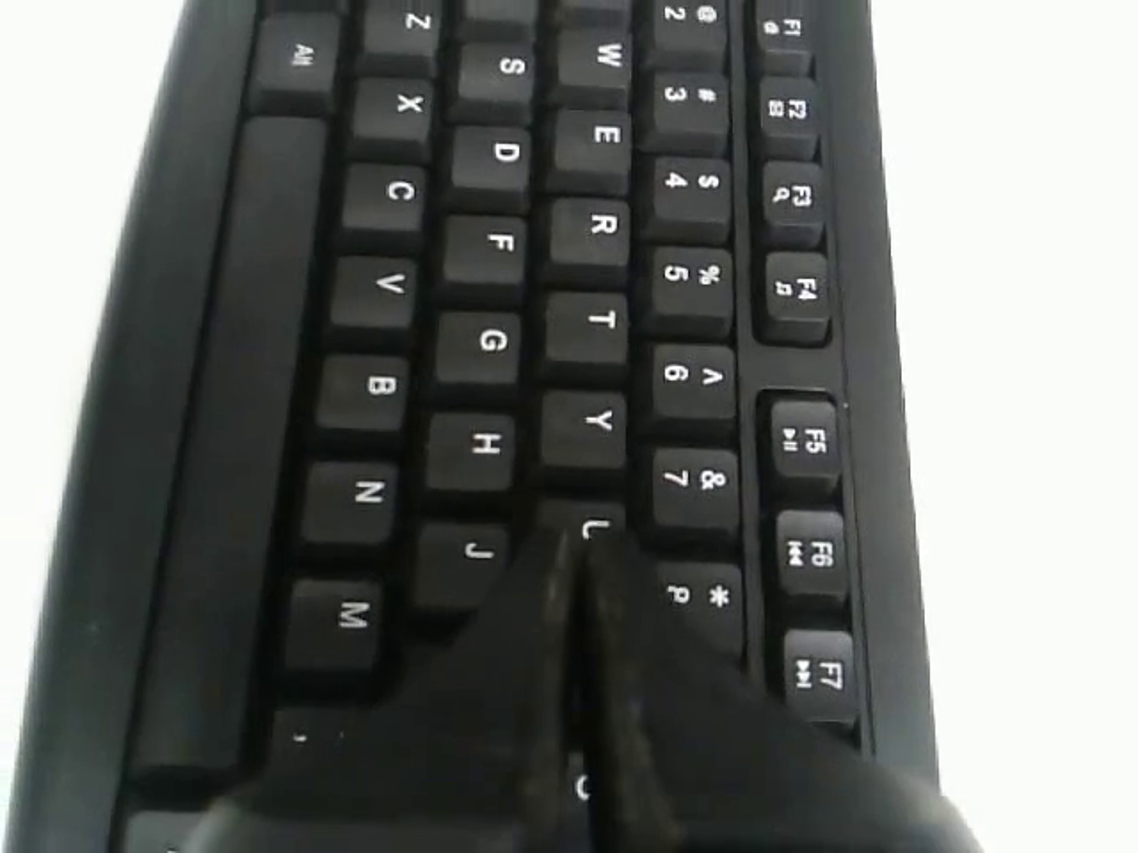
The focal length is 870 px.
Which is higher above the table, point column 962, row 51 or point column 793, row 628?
Point column 793, row 628
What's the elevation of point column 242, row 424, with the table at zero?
0.7 inches
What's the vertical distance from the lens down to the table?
6.4 inches
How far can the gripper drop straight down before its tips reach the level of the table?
1.5 inches
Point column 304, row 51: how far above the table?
0.7 inches
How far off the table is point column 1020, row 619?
0.0 inches
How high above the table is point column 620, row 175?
0.8 inches
